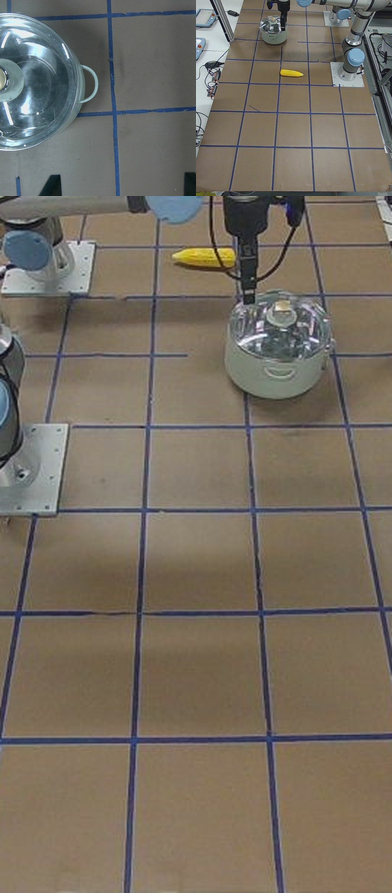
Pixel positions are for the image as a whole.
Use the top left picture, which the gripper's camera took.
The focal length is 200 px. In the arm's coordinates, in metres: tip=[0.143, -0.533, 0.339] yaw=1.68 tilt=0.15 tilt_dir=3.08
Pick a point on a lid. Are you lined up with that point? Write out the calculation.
Lid: pixel (40, 109)
Going straight down, the gripper lands at: (108, 132)
Offset right in the picture ≈ -0.145 m
Offset up in the picture ≈ 0.060 m
Picture right, in the arm's axes = (cos(yaw), sin(yaw)) = (cos(1.68), sin(1.68)) = (-0.109, 0.994)
Picture up, in the arm's axes = (-sin(yaw), cos(yaw)) = (-0.994, -0.109)
Move = offset right × picture right + offset up × picture up = -0.145 × (-0.109, 0.994) + 0.060 × (-0.994, -0.109) = (-0.044, -0.151) m
New position = tip + move = (0.143, -0.533) + (-0.044, -0.151) = (0.099, -0.684) m
Distance to move = √((-0.044)² + (-0.151)²) = 0.157 m
Lined up (within 0.02 m)? 0.157 ≥ 0.02, so no
